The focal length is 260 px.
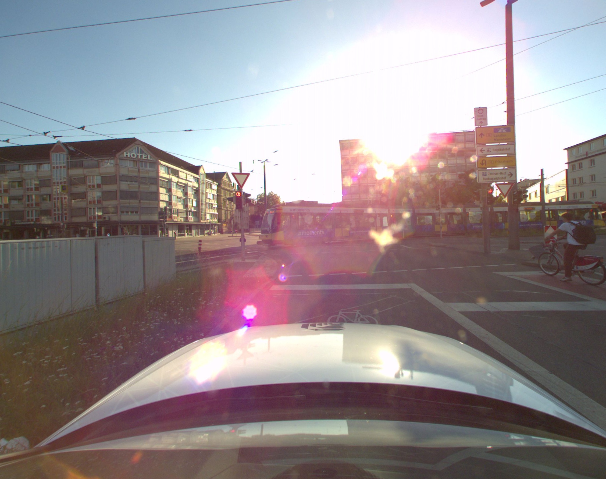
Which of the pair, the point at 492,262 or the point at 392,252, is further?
the point at 392,252

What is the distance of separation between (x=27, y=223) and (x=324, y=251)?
66.6m

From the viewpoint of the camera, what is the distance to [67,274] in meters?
4.02

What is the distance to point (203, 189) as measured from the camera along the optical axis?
7516 cm

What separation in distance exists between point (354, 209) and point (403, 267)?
13716mm

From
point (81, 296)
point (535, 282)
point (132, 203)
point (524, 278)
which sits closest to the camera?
point (81, 296)

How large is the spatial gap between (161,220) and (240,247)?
129ft

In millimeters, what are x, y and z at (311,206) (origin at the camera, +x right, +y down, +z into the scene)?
(762, -2512, 20043)

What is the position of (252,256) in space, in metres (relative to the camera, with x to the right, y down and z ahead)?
(-2.52, 0.86, 13.58)

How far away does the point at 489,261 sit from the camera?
958 cm

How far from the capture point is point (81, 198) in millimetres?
53030

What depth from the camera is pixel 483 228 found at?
27.2 metres

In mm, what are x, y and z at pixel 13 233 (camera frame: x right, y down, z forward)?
(-59490, -1537, 58057)

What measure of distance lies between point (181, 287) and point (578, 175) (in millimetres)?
71468

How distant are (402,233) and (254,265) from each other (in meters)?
19.0

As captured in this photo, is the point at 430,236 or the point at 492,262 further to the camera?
the point at 430,236

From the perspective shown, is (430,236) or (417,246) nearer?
(417,246)

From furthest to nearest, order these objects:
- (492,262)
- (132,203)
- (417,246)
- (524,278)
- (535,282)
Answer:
(132,203)
(417,246)
(492,262)
(524,278)
(535,282)

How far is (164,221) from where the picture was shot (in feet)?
176

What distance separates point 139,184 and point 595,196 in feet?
284

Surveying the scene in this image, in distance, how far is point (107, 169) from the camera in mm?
51424

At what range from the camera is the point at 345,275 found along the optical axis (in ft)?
26.3

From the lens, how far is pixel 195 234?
71365 mm
